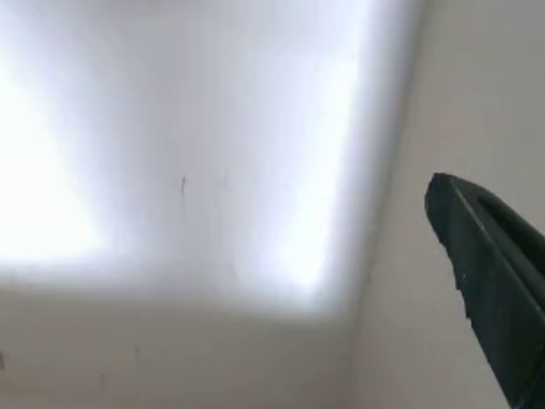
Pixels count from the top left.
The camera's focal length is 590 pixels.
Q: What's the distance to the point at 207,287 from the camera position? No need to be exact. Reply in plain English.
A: Along the camera's viewing axis, the point at 207,287 is 32 centimeters out.
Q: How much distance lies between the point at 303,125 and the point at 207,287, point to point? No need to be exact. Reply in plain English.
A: Between the point at 303,125 and the point at 207,287, the distance is 10 centimeters.
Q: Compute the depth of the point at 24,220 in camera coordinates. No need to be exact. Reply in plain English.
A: Relative to the camera, the point at 24,220 sits at a depth of 29 centimeters.
